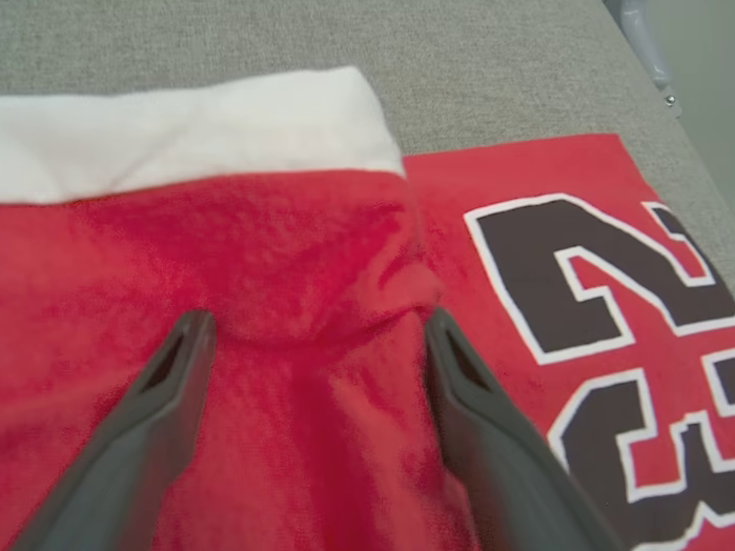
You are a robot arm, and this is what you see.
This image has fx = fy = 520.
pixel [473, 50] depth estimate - 22.5 centimetres
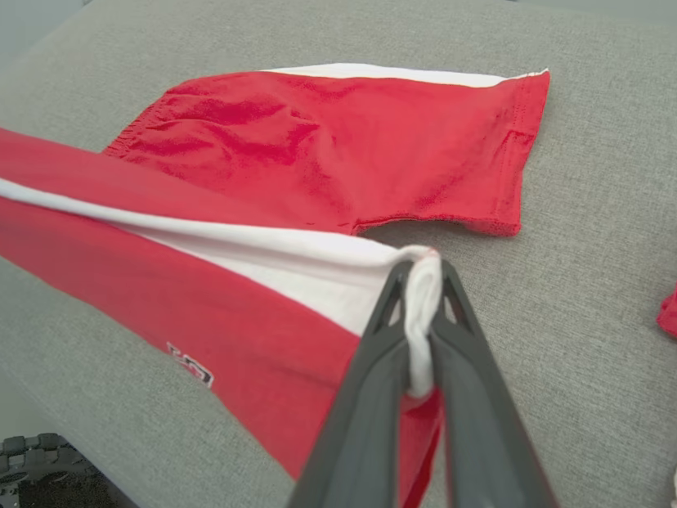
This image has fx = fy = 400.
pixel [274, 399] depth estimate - 13.3 centimetres
